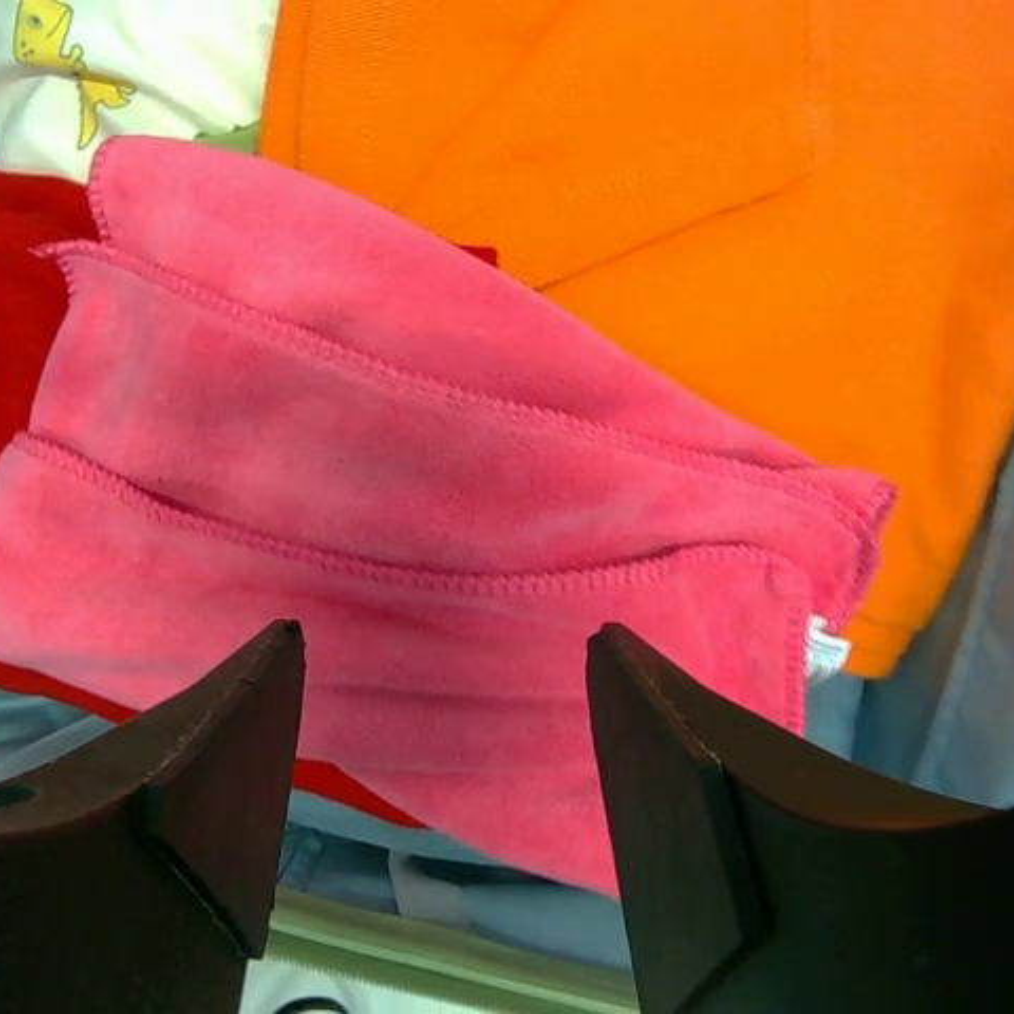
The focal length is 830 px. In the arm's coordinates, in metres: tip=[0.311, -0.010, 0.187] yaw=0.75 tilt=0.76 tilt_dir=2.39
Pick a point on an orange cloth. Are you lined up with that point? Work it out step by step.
Orange cloth: at (679, 191)
Going straight down, the gripper lands at: (466, 567)
Gap right in the picture ≈ 0.061 m
Gap up in the picture ≈ 0.108 m
Picture right, in the arm's axes = (cos(yaw), sin(yaw)) = (cos(0.75), sin(0.75)) = (0.732, 0.682)
Picture up, in the arm's axes = (-sin(yaw), cos(yaw)) = (-0.682, 0.732)
Move = gap right × picture right + gap up × picture up = 0.061 × (0.732, 0.682) + 0.108 × (-0.682, 0.732) = (-0.029, 0.121) m
Target = tip + move = (0.311, -0.010) + (-0.029, 0.121) = (0.282, 0.111) m
Length of the move = √((-0.029)² + 0.121²) = 0.124 m
Lined up (within 0.02 m)? 0.124 ≥ 0.02, so no
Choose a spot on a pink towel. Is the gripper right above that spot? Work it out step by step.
Pink towel: at (406, 550)
Going straight down, the gripper lands at: (466, 567)
Gap right in the picture ≈ -0.017 m
Gap up in the picture ≈ 0.005 m
Picture right, in the arm's axes = (cos(yaw), sin(yaw)) = (cos(0.75), sin(0.75)) = (0.732, 0.682)
Picture up, in the arm's axes = (-sin(yaw), cos(yaw)) = (-0.682, 0.732)
Move = gap right × picture right + gap up × picture up = -0.017 × (0.732, 0.682) + 0.005 × (-0.682, 0.732) = (-0.016, -0.008) m
Target = tip + move = (0.311, -0.010) + (-0.016, -0.008) = (0.295, -0.018) m
Length of the move = √((-0.016)² + (-0.008)²) = 0.018 m
Lined up (within 0.02 m)? 0.018 < 0.02, so yes
